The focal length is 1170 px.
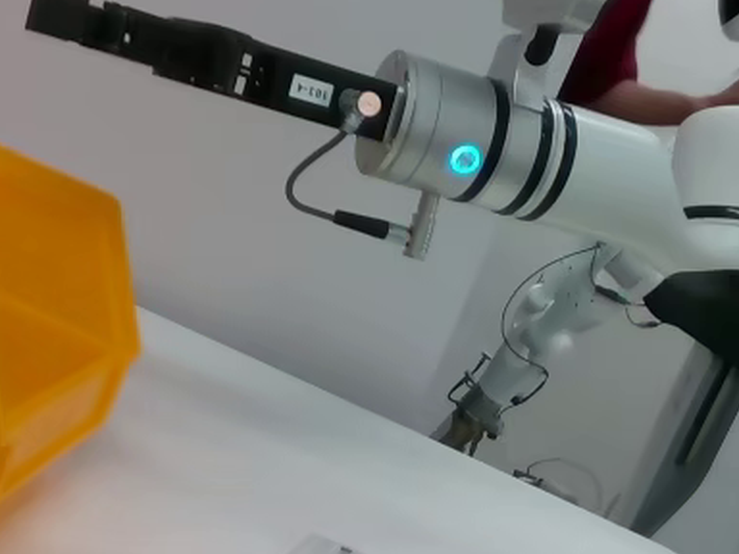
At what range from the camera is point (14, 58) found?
0.811m

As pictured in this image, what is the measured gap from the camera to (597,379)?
83.98 inches

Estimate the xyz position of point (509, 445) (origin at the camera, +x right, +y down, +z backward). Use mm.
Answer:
(257, 311, -2172)

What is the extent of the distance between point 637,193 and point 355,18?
0.921ft

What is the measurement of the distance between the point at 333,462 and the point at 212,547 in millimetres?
162

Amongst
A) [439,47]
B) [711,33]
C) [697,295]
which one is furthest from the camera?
[711,33]

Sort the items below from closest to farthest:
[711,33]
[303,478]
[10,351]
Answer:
[10,351]
[303,478]
[711,33]

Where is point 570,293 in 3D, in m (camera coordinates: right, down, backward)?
(0.329, 0.027, -1.924)

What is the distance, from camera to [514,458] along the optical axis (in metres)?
2.177

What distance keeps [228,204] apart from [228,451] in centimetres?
24.5

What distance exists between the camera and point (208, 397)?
2.221ft

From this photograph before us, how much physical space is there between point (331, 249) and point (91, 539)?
0.370 meters

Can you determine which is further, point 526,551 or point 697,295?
point 697,295

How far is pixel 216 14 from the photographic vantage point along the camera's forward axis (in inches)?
31.31

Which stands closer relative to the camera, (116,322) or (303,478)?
(116,322)

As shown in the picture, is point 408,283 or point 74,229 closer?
point 74,229

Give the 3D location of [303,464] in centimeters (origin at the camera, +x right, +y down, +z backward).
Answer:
(-3.6, 10.2, -63.8)

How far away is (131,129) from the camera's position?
2.657 ft

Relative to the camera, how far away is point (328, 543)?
0.552 metres

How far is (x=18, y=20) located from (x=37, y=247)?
14.11 inches

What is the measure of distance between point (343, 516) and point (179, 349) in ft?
0.626

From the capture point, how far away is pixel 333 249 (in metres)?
0.809

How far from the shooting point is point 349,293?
0.812 meters
